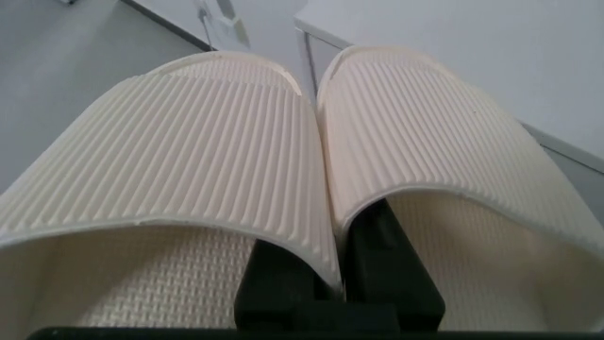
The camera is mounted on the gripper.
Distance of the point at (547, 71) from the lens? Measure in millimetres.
around 227 millimetres
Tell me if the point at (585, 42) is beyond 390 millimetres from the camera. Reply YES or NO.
NO
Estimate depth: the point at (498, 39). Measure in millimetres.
around 246 millimetres
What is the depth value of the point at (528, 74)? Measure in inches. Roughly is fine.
around 9 inches
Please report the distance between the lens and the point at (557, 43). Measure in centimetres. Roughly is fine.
around 24 centimetres
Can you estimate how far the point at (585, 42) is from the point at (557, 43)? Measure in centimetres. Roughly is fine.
around 2 centimetres
